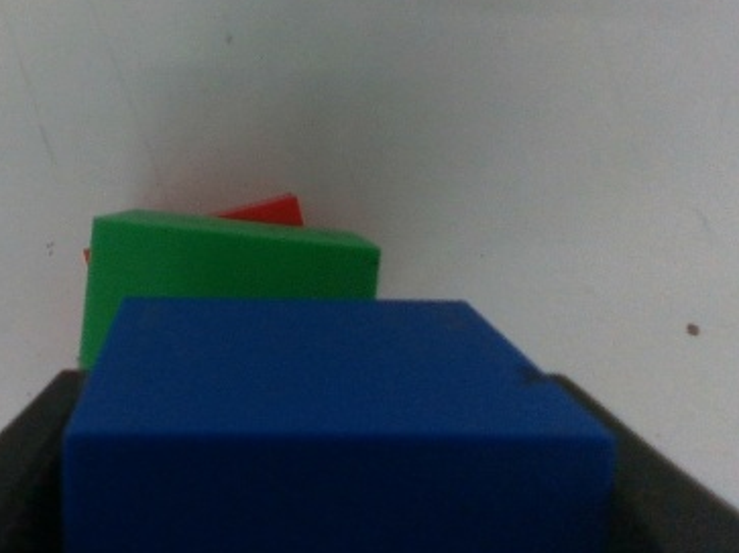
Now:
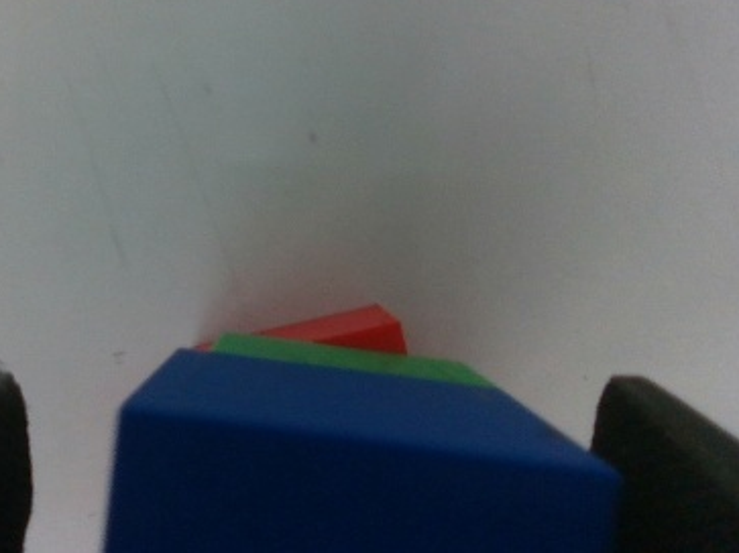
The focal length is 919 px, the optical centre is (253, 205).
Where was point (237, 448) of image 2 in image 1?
moved
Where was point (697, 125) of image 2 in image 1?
[587, 19]
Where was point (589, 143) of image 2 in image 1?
[488, 38]
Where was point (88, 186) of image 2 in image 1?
[16, 87]
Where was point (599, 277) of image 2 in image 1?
[497, 163]
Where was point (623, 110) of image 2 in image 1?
[520, 7]
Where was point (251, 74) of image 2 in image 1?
out of view
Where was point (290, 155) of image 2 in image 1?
[208, 55]
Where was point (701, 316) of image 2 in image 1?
[590, 196]
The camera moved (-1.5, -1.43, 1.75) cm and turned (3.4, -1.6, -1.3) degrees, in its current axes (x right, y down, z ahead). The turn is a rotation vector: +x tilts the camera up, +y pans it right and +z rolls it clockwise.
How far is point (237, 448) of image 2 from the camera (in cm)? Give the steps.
Same point in image 1: it moved, so can't triangulate
Depth by eye ≈ 12.6 cm
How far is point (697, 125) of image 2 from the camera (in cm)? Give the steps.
Same point in image 1: (587, 19)
Lens distortion: small
Corrected for the turn = (587, 19) rotated by (-3.4, 1.6, 1.3) degrees = (616, 81)
Parallax in x = 616 - 697 = -81 px
Pixels from centre = 616 - 253 = 363 px
Depth = (focal length * move right - pixels from centre * move ahead) / parallax = (919 * (-1.5) - 363 * 1.75) / (-81) = (-1378.5 - 635.25) / (-81) = -2013.75 / (-81) = 24.9 cm
